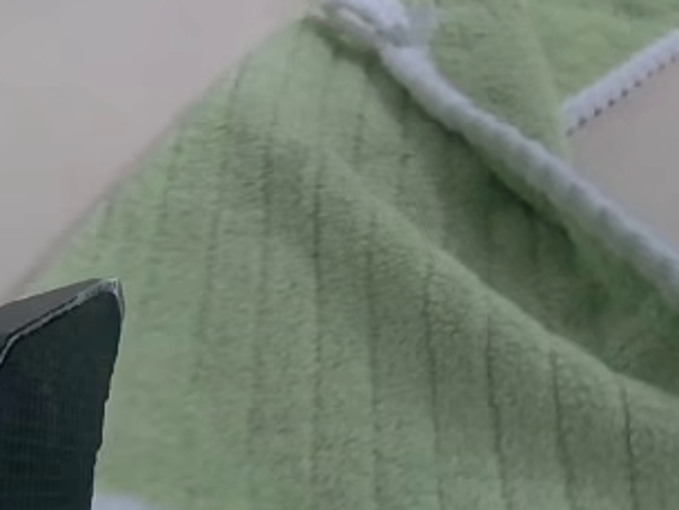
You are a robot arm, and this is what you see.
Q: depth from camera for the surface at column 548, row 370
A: Around 168 millimeters
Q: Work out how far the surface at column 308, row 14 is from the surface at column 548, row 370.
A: Around 155 millimeters
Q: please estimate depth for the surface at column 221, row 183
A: Around 203 millimeters
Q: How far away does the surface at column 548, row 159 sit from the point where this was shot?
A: Around 207 millimeters
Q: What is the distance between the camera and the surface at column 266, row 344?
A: Around 173 millimeters
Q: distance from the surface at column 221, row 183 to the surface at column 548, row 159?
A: Around 77 millimeters
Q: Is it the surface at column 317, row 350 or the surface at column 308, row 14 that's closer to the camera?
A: The surface at column 317, row 350
